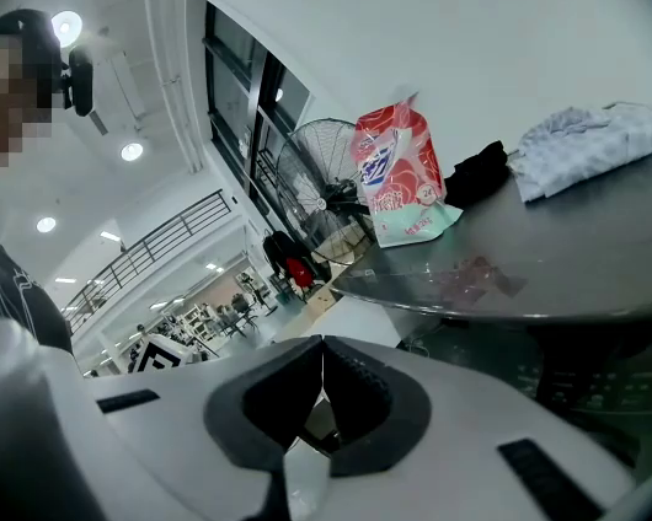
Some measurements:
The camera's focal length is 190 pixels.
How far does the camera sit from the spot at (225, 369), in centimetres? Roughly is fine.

~7 centimetres

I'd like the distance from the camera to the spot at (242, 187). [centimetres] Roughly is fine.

~400 centimetres

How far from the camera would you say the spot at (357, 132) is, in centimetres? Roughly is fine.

~33 centimetres

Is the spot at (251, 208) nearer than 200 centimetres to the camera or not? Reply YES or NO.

NO

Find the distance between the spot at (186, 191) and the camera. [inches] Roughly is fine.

~173 inches

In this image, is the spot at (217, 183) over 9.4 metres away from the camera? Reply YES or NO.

NO

